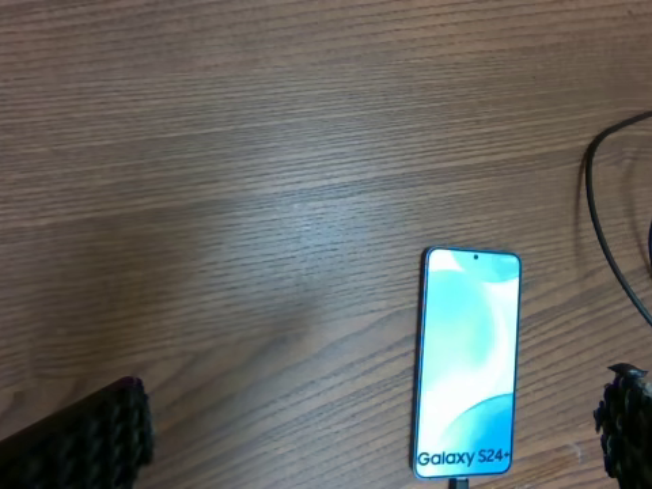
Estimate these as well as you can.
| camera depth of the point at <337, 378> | 29.2 centimeters |
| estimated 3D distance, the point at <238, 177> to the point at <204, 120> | 4.1 centimeters |
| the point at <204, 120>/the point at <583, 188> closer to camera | The point at <204, 120> |
